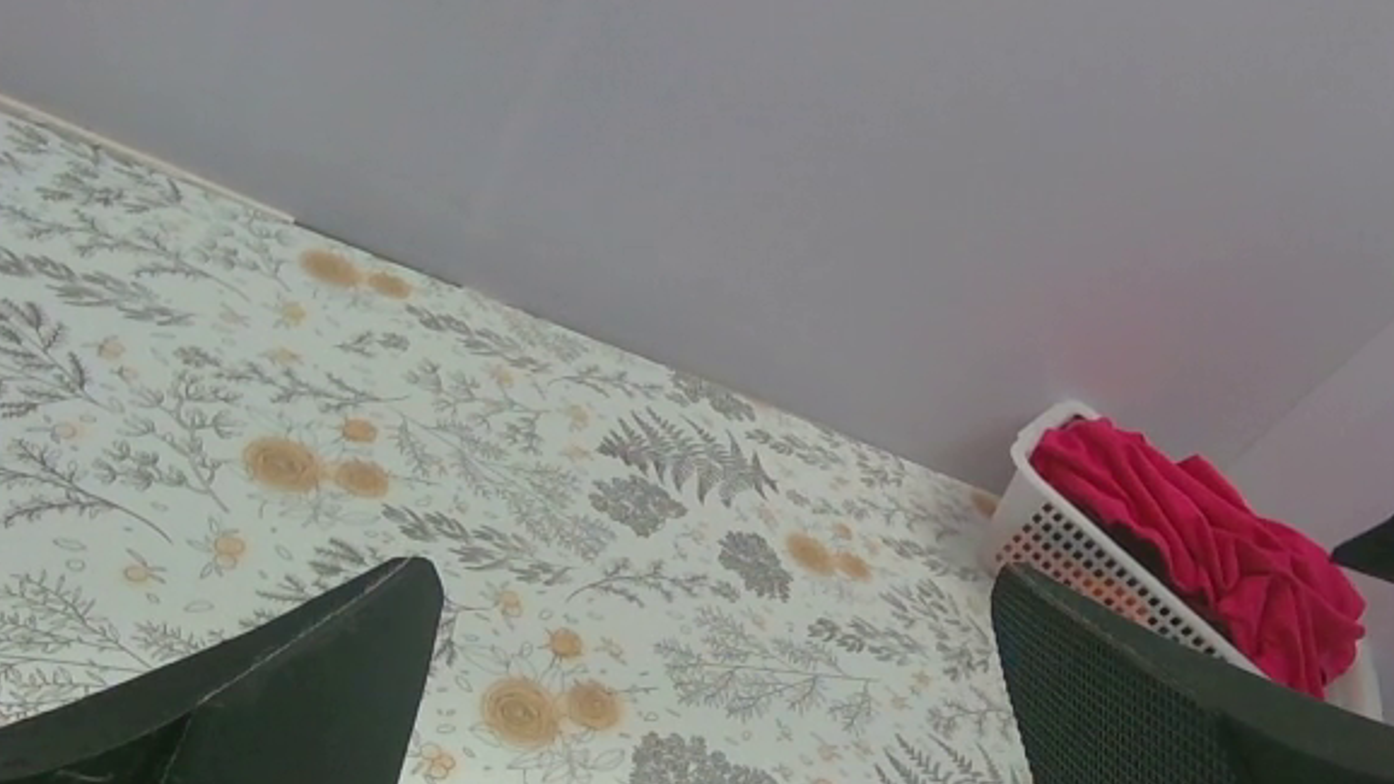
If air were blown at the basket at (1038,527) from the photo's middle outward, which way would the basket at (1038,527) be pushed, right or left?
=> right
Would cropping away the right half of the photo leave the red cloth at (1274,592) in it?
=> no
